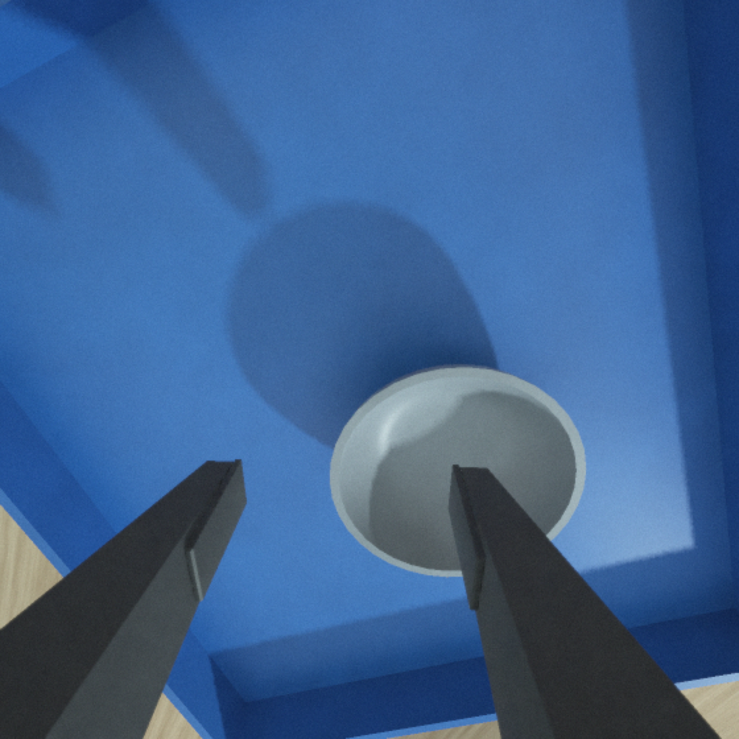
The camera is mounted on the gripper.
Measured against the claw, the bowl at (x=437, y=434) lies right.
In the camera picture, the jaws need to travel toward the point at (x=32, y=103) by going up.
Centering the tool tip on the point at (x=706, y=473) calls for a sideways translation of 0.138 meters to the right.
